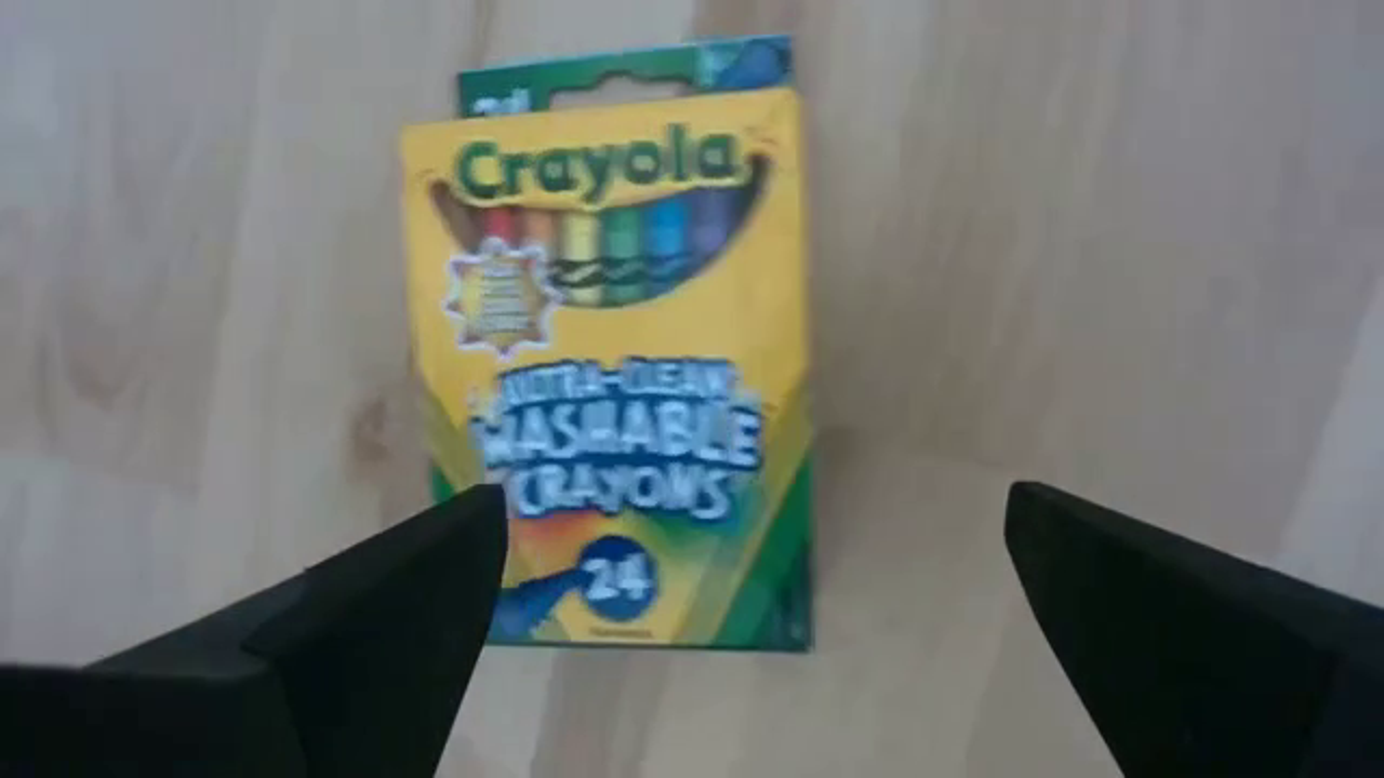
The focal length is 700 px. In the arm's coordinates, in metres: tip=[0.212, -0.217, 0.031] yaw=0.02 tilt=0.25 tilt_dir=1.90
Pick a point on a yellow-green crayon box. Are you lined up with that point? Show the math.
Yellow-green crayon box: pixel (617, 370)
Where the gripper would land: (761, 494)
Offset right in the picture ≈ -0.026 m
Offset up in the picture ≈ 0.023 m
Picture right, in the arm's axes = (cos(yaw), sin(yaw)) = (cos(0.02), sin(0.02)) = (1.000, 0.020)
Picture up, in the arm's axes = (-sin(yaw), cos(yaw)) = (-0.020, 1.000)
Move = offset right * picture right + offset up * picture up = -0.026 * (1.000, 0.020) + 0.023 * (-0.020, 1.000) = (-0.026, 0.022) m
Goal = tip + move = (0.212, -0.217) + (-0.026, 0.022) = (0.186, -0.195) m
Length of the move = sqrt((-0.026)^2 + 0.022^2) = 0.034 m
Lined up (within 0.02 m)? 0.034 >= 0.02, so no
